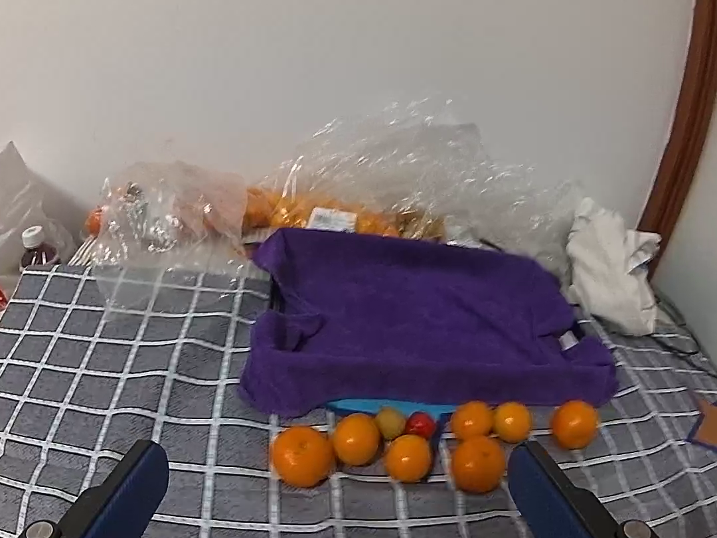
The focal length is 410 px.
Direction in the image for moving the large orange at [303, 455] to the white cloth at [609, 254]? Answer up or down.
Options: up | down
up
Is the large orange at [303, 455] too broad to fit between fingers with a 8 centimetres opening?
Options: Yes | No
No
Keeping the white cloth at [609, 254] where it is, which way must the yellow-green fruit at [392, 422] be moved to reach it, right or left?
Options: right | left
right
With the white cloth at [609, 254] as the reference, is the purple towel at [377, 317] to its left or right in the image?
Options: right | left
left
